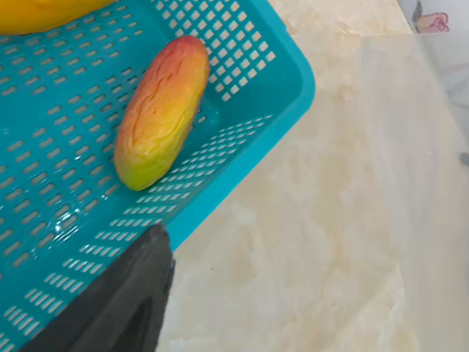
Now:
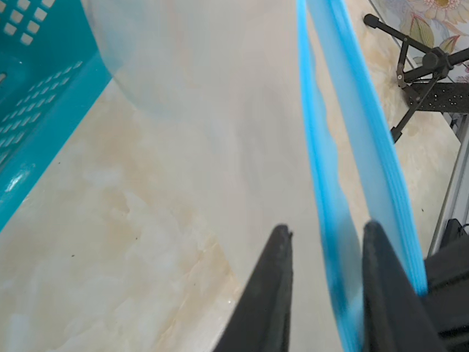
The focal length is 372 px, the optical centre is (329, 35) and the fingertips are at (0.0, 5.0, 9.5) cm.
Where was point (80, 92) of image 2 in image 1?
[272, 132]
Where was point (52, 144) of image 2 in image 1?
[246, 166]
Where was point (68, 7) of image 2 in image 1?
[263, 79]
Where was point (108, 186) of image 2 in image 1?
[244, 224]
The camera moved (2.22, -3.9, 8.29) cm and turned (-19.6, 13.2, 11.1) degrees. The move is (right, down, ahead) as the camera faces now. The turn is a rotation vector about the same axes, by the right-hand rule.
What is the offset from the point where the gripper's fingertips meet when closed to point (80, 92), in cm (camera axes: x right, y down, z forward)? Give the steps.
In image 1: (272, 132)
Lens distortion: small
Without the rotation = (272, 132) rotated by (19.6, -13.2, -11.1) degrees = (191, 23)
Shift in x = 191 − 80 = 111 px
Pixels from centre = 191 − 329 = -138 px
Depth = (focal length × move right − pixels from centre × move ahead) / shift = (372 × 2.22 − (-138) × 8.29) / 111 = (825.84 − (-1144.02)) / 111 = 1969.86 / 111 = 17.7 cm
Right of the camera ≈ -11.9 cm
Down from the camera ≈ 2.5 cm
From the fingertips = (right, down, depth) − fingertips = (-11.9, 2.5, 17.7) − (0.0, 5.0, 9.5) = (-11.9, -2.5, 8.2) cm
If I closed now, would that point be between the fingertips? no
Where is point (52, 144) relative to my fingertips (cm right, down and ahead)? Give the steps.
In image 1: (246, 166)
Lens distortion: small
Without the rotation = (246, 166) rotated by (19.6, -13.2, -11.1) degrees = (174, 60)
Shift in x = 174 − 52 = 122 px
Pixels from centre = 174 − 329 = -155 px
Depth = (focal length × move right − pixels from centre × move ahead) / shift = (372 × 2.22 − (-155) × 8.29) / 122 = (825.84 − (-1284.95)) / 122 = 2110.79 / 122 = 17.3 cm
Right of the camera ≈ -12.9 cm
Down from the camera ≈ 4.7 cm
From the fingertips = (right, down, depth) − fingertips = (-12.9, 4.7, 17.3) − (0.0, 5.0, 9.5) = (-12.9, -0.3, 7.8) cm
If I closed now, would that point be between the fingertips? no
